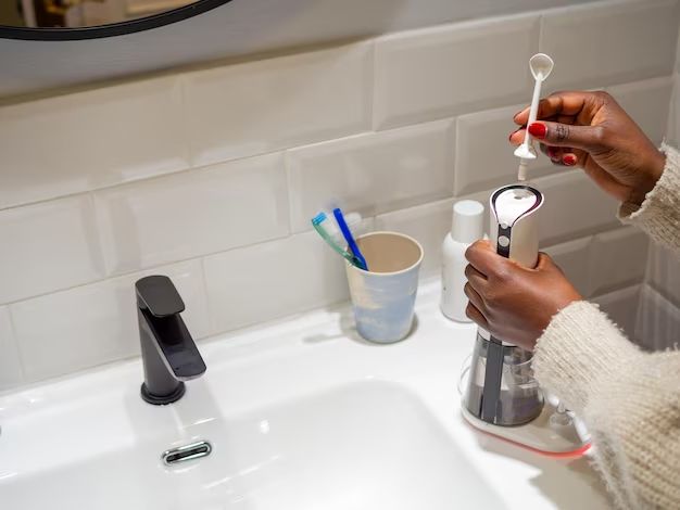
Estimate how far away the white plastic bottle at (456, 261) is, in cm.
93.3
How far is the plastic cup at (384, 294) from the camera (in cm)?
91.5
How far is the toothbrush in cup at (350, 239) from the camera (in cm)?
89.7
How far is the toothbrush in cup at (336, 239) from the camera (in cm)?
89.0
